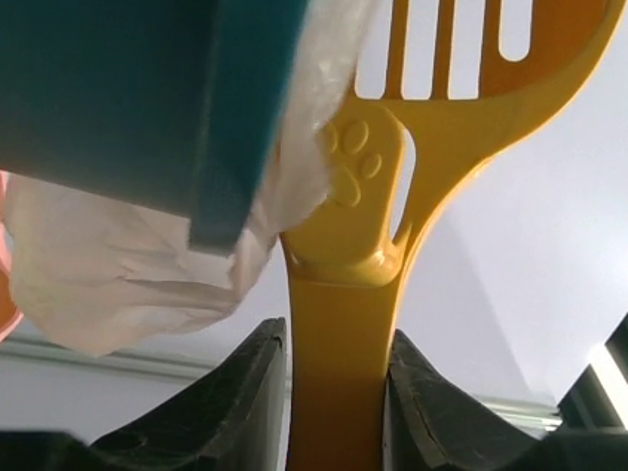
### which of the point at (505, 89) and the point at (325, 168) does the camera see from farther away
point at (505, 89)

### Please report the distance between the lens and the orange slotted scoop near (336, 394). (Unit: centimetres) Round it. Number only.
11

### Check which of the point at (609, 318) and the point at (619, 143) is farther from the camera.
point at (609, 318)

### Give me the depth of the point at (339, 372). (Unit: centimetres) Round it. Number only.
11

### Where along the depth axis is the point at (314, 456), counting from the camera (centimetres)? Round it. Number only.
11

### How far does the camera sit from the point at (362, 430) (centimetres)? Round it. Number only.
11

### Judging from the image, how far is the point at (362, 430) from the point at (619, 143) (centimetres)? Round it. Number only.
72

